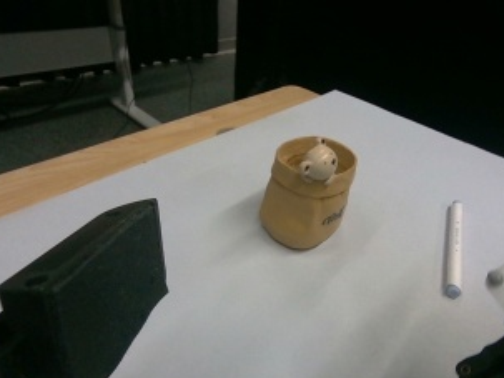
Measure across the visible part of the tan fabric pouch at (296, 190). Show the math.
True span ≈ 7.1 cm
Edges: (268, 183), (346, 202)
Apparent span = √((346 − 268)² + (202 − 183)²) = 80 px
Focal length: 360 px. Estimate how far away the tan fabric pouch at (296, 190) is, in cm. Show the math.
Distance from the camera = focal length × true span / apparent span = 360 × 7.1 / 80 = 31.9 cm
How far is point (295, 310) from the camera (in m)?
0.280
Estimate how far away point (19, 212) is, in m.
0.315
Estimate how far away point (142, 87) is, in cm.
201.2
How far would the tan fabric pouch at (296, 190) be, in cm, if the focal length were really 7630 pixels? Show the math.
Distance from the camera = focal length × true span / apparent span = 7630 × 7.1 / 80 = 677.2 cm
